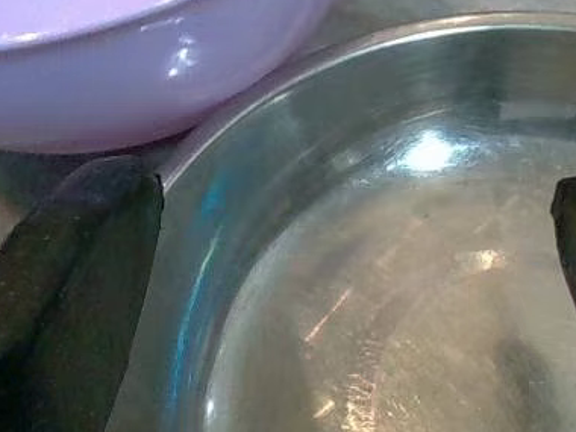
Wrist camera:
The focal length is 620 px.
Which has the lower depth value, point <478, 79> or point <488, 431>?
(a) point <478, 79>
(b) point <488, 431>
(b) point <488, 431>
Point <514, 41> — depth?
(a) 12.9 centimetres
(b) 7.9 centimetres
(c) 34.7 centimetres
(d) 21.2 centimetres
(a) 12.9 centimetres
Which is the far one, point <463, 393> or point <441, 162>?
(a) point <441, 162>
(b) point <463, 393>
(a) point <441, 162>
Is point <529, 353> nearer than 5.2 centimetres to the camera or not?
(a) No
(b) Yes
(a) No
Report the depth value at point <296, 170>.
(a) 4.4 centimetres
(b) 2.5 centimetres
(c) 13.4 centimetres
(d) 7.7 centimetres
(c) 13.4 centimetres
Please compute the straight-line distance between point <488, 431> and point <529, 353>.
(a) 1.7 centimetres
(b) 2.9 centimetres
(a) 1.7 centimetres
